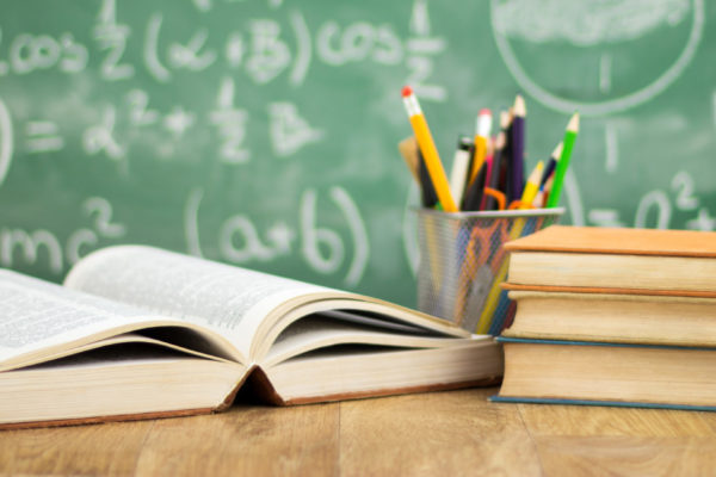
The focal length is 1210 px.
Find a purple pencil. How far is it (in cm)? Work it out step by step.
Position in the image: (518, 149)
Edges: (516, 199), (520, 95)
Size in pixels = sqrt((520 - 516)**2 + (199 - 95)**2) = 104 px
Actual size ~ 7.4 cm
Depth = focal length * actual size / size in pixels = 1210 * 7.4 / 104 = 86.1 cm
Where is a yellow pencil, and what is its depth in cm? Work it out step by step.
Position in the image: (429, 150)
Edges: (406, 86), (451, 211)
Size in pixels = sqrt((451 - 406)**2 + (211 - 86)**2) = 133 px
Actual size ~ 9.2 cm
Depth = focal length * actual size / size in pixels = 1210 * 9.2 / 133 = 83.7 cm
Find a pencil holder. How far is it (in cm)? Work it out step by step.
Position in the image: (471, 264)
Edges: (439, 316), (502, 211)
Size in pixels = sqrt((502 - 439)**2 + (316 - 211)**2) = 122 px
Actual size ~ 8.6 cm
Depth = focal length * actual size / size in pixels = 1210 * 8.6 / 122 = 85.3 cm
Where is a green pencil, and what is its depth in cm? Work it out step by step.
Position in the image: (563, 161)
Edges: (551, 206), (576, 112)
Size in pixels = sqrt((576 - 551)**2 + (206 - 112)**2) = 97 px
Actual size ~ 7.0 cm
Depth = focal length * actual size / size in pixels = 1210 * 7.0 / 97 = 87.3 cm
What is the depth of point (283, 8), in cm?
104.4
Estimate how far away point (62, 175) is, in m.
1.051
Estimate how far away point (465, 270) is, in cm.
84.4
